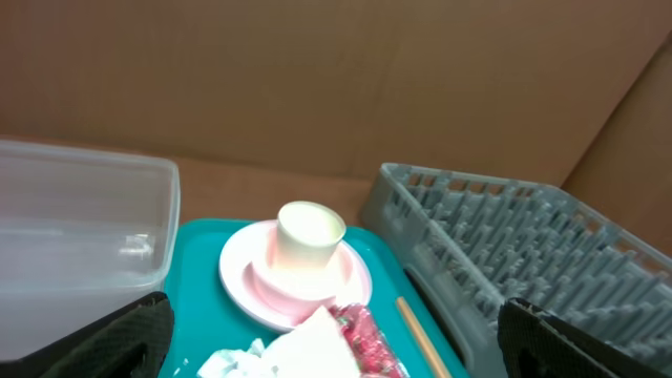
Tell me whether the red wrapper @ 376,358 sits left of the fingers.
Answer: no
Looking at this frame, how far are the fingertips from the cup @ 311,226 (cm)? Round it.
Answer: 29 centimeters
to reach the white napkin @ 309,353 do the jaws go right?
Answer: no
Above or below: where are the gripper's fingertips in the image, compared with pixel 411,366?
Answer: above
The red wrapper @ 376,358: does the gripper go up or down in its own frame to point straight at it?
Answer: down
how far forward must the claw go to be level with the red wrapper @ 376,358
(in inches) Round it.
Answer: 6 inches
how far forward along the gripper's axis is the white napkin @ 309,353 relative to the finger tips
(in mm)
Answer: 139 millimeters
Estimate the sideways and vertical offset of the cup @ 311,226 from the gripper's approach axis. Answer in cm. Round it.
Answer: left: 3 centimeters; down: 13 centimeters
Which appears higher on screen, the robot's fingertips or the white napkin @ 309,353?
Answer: the robot's fingertips
